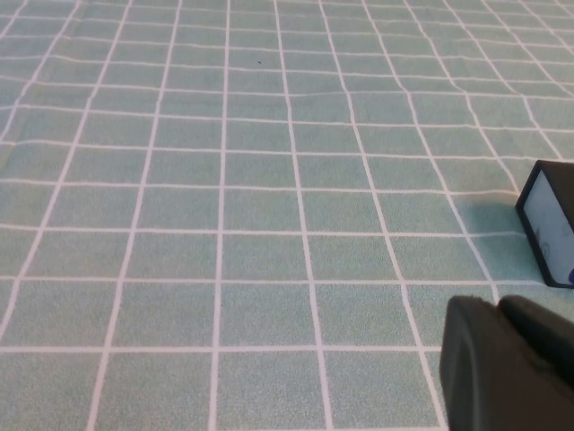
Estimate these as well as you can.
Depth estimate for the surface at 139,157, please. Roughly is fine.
35 centimeters
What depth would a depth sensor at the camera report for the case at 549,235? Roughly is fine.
30 centimeters
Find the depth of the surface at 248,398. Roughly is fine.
23 centimeters
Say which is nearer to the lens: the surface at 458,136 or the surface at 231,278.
The surface at 231,278
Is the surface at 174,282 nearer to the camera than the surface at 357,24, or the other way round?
The surface at 174,282
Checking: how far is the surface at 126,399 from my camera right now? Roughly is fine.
22 centimeters
